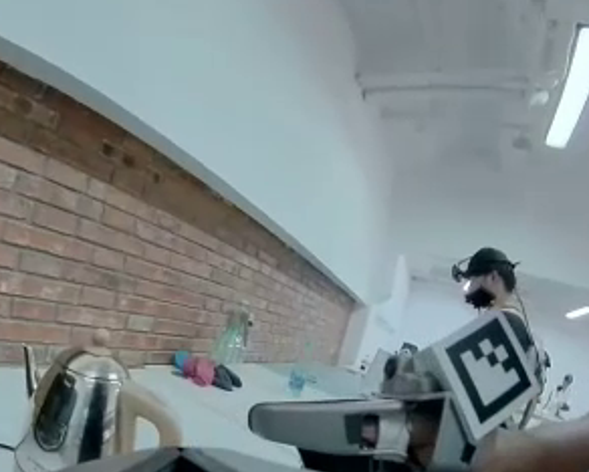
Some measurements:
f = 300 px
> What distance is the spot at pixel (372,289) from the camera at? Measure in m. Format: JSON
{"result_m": 3.66}
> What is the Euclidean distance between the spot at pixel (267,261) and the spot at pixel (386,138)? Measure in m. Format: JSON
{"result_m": 2.53}
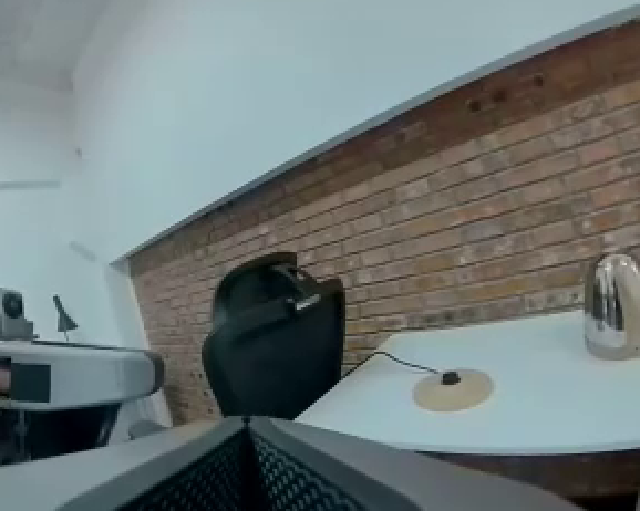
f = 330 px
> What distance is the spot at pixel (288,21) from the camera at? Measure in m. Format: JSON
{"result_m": 1.07}
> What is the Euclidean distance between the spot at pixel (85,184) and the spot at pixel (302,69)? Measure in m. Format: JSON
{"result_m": 2.10}
